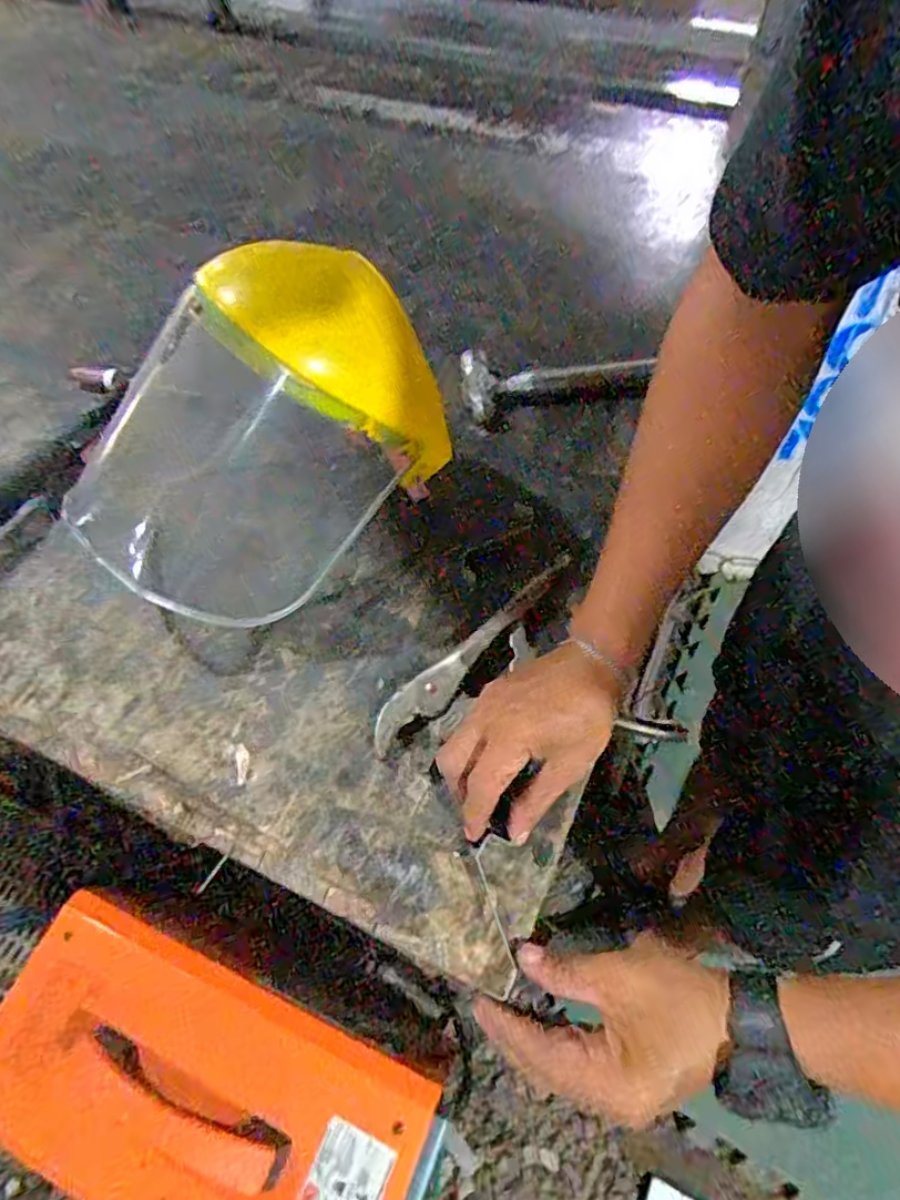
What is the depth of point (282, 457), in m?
0.411
